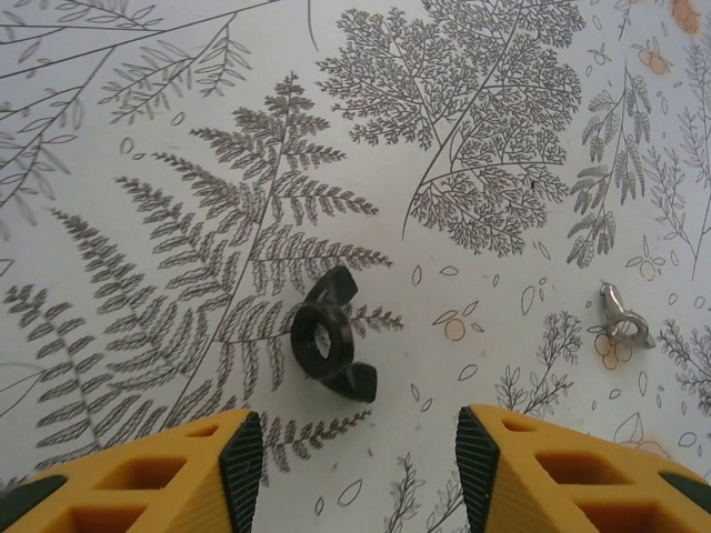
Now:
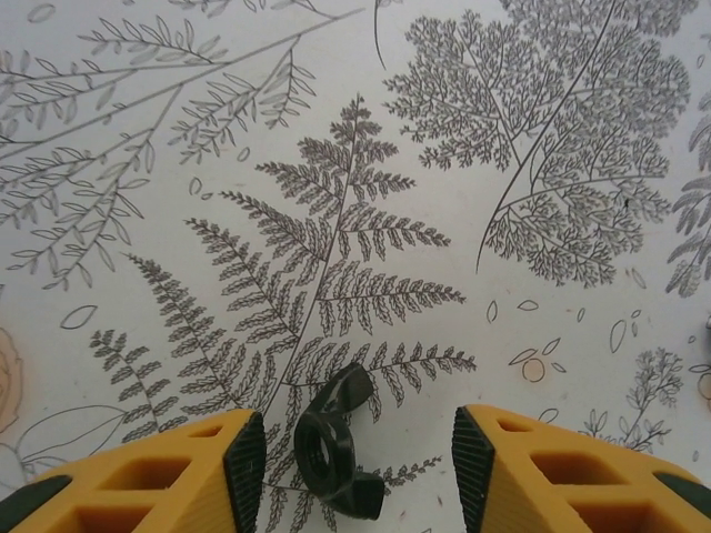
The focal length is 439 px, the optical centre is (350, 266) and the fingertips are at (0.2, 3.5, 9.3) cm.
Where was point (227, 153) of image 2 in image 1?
[160, 116]
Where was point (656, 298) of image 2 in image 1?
[558, 267]
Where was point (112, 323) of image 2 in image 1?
[31, 278]
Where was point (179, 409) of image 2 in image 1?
[104, 366]
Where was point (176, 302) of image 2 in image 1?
[103, 259]
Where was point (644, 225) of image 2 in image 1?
[548, 205]
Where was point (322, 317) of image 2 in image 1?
[255, 276]
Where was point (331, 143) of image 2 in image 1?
[266, 115]
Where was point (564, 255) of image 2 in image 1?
[481, 227]
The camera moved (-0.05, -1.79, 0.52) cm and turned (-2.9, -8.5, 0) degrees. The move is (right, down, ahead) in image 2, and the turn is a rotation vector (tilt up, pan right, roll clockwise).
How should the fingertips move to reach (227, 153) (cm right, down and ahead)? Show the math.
Match in image 1: (160, 116)
Lens distortion: small
Without the rotation = (160, 116) rotated by (2.9, 8.5, 0) degrees = (231, 99)
Parallax in y = 99 - 153 = -54 px
Pixels from centre = 99 - 266 = -167 px
Depth = (focal length * move down - pixels from centre * move ahead) / parallax = (439 * (-1.79) - (-167) * 0.52) / (-54) = (-785.81 - (-86.84)) / (-54) = -698.97 / (-54) = 12.9 cm
Right of the camera = (x - centre x) * depth / focal length = (227 - 350) * 12.9 / 439 = -3.6 cm
Down from the camera = (y - centre y) * depth / focal length = (153 - 266) * 12.9 / 439 = -3.3 cm
Offset = (right, down, depth) - fingertips = (-3.6, -3.3, 12.9) - (0.2, 3.5, 9.3) = (-3.8, -6.8, 3.6) cm
Between the fingers? no
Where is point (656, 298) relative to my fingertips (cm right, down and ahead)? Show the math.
Match in image 1: (558, 267)
Lens distortion: small
Without the rotation = (558, 267) rotated by (2.9, 8.5, 0) degrees = (645, 244)
Parallax in y = 244 - 298 = -54 px
Pixels from centre = 244 - 266 = -22 px
Depth = (focal length * move down - pixels from centre * move ahead) / parallax = (439 * (-1.79) - (-22) * 0.52) / (-54) = (-785.81 - (-11.44)) / (-54) = -774.37 / (-54) = 14.3 cm
Right of the camera ~ 10.1 cm
Down from the camera ~ 1.0 cm
Offset = (right, down, depth) - fingertips = (10.1, 1.0, 14.3) - (0.2, 3.5, 9.3) = (9.9, -2.5, 5.0) cm
Between the fingers? no
